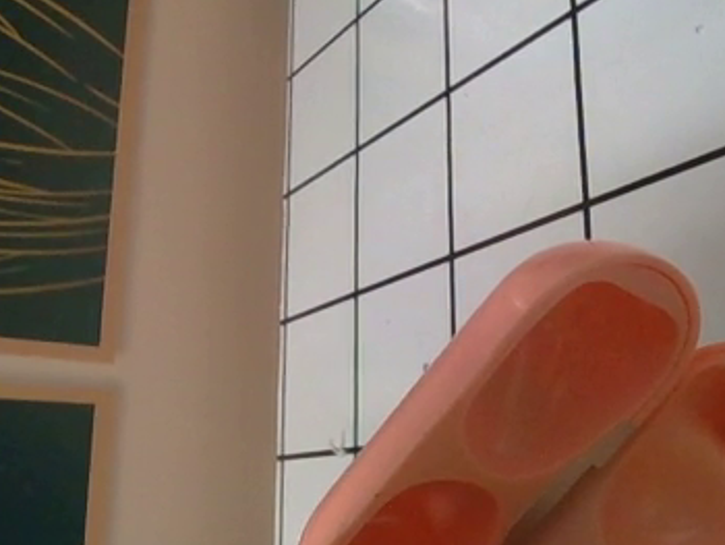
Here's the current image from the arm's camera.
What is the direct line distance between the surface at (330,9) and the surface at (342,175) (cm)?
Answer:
About 14.1 centimeters.
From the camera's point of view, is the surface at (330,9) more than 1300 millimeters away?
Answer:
nope
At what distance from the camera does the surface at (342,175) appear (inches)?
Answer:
The camera is 22.6 inches from the surface at (342,175).
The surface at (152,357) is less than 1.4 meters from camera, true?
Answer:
yep
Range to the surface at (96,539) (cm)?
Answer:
59.0 centimeters from the camera.
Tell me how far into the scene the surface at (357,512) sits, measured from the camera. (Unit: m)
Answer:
The camera is 0.088 meters from the surface at (357,512).
